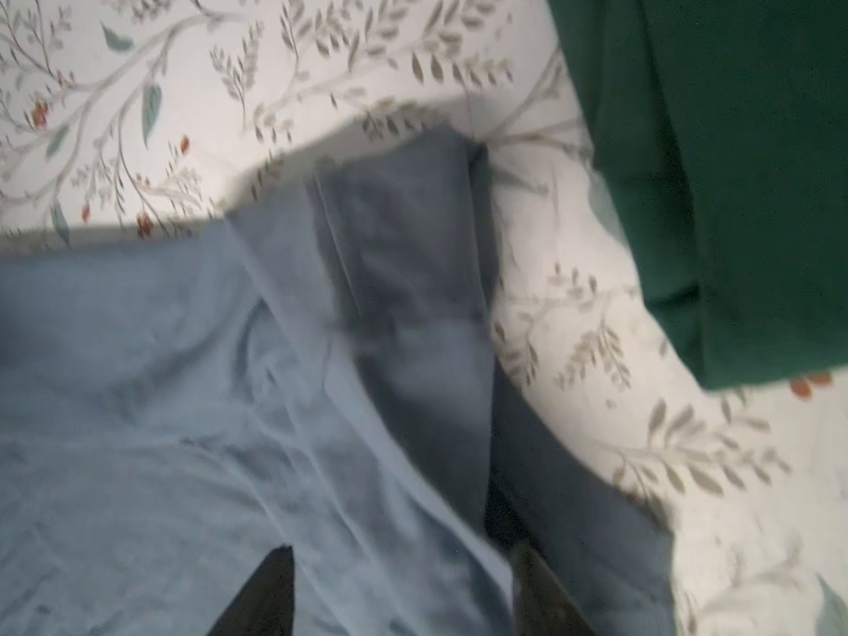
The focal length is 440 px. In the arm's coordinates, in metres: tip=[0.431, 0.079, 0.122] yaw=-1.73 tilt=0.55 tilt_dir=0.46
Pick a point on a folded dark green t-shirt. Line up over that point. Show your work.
Folded dark green t-shirt: at (815, 145)
Going straight down, the gripper lands at: (479, 436)
Error right in the image: about 0.098 m
Error up in the image: about 0.095 m
Image right, in the arm's axes = (cos(yaw), sin(yaw)) = (cos(-1.73), sin(-1.73)) = (-0.159, -0.987)
Image up, in the arm's axes = (-sin(yaw), cos(yaw)) = (0.987, -0.159)
Move = error right * image right + error up * image up = 0.098 * (-0.159, -0.987) + 0.095 * (0.987, -0.159) = (0.078, -0.112) m
New position = tip + move = (0.431, 0.079) + (0.078, -0.112) = (0.509, -0.033) m
Distance to move = sqrt(0.078^2 + (-0.112)^2) = 0.136 m
Lined up before moving (within 0.02 m)? 0.136 >= 0.02, so no
